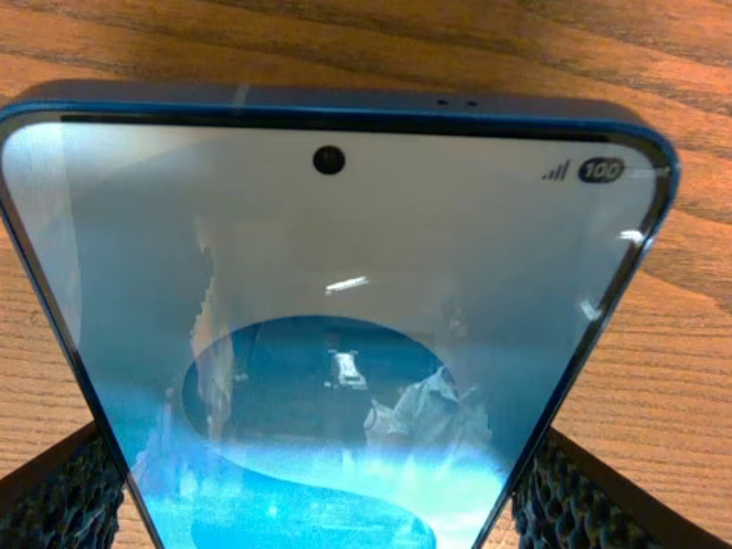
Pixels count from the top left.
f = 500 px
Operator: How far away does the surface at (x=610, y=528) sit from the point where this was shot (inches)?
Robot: I'd estimate 2.6 in.
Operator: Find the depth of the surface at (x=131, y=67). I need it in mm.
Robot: Looks like 109 mm.
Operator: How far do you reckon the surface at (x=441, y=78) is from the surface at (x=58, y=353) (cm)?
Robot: I'd say 12.0 cm.
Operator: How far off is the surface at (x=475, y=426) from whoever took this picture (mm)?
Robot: It's 81 mm away.
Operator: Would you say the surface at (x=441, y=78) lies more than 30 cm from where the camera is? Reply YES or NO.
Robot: NO
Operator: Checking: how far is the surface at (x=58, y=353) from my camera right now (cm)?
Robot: 12.5 cm, roughly.
